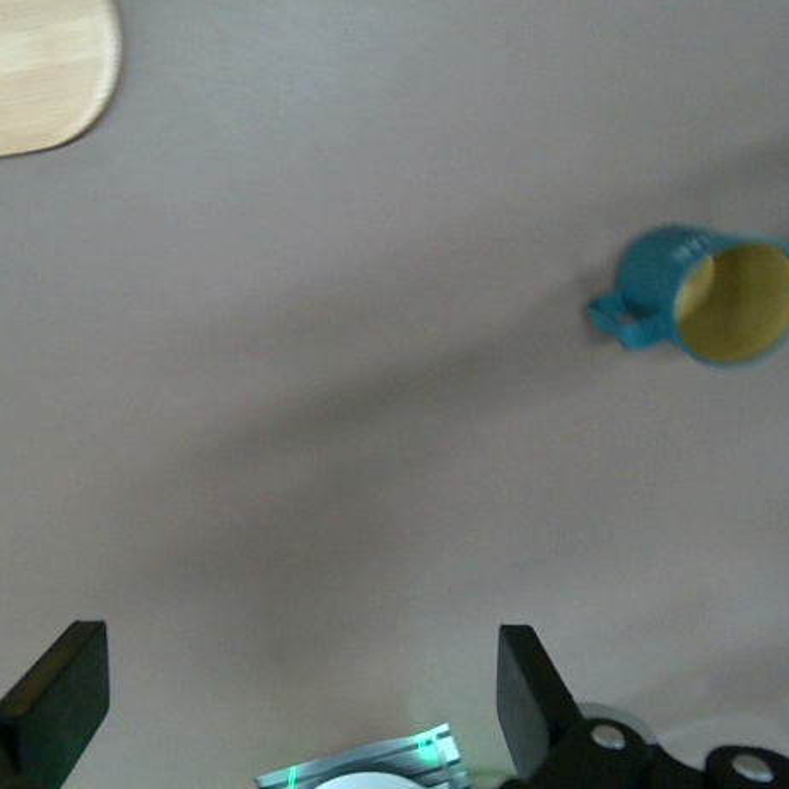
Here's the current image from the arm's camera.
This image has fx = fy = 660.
Which side, right or left, should the arm veer to avoid clipping the cup?
left
Rotating the image by a full turn, which half holds the cup, right or left?
right
